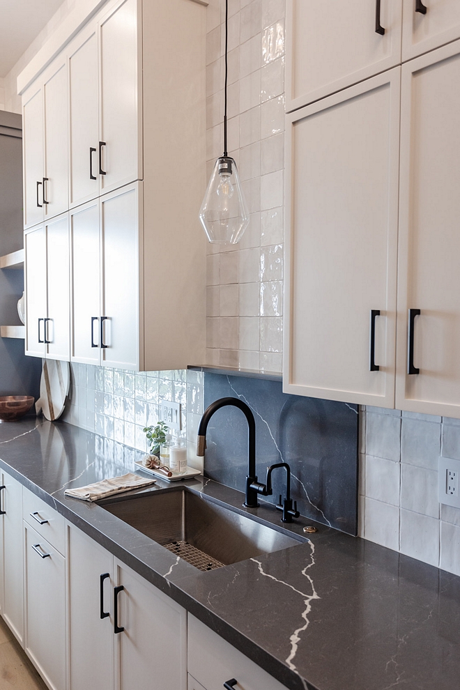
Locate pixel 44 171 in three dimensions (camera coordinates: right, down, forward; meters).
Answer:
(-0.93, -0.87, 2.78)

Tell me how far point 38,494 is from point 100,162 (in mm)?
1306

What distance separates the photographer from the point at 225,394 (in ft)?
6.74

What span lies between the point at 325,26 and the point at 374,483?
1130 millimetres

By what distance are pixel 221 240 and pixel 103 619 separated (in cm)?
120

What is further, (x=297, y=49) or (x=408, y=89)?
(x=297, y=49)

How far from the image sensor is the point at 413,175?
105 centimetres

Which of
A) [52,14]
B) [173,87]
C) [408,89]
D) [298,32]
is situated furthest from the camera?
[52,14]

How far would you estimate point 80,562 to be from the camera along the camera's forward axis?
183cm

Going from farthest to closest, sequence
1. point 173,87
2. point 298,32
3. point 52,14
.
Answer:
1. point 52,14
2. point 173,87
3. point 298,32

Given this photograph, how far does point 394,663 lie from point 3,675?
207 cm

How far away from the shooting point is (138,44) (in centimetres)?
194

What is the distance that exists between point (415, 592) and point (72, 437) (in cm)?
220

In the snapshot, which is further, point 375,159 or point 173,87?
point 173,87

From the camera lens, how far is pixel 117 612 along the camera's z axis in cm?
159

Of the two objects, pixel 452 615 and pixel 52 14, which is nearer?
pixel 452 615

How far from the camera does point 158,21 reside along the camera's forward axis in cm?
198

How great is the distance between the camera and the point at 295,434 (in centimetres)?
174

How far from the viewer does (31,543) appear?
7.41 ft

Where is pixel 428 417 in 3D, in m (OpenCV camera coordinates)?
(0.49, 0.18, 1.37)

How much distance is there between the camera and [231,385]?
6.65 ft

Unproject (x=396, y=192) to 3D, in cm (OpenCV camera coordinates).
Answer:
(32, -30, 108)

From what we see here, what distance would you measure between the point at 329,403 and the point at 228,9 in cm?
147
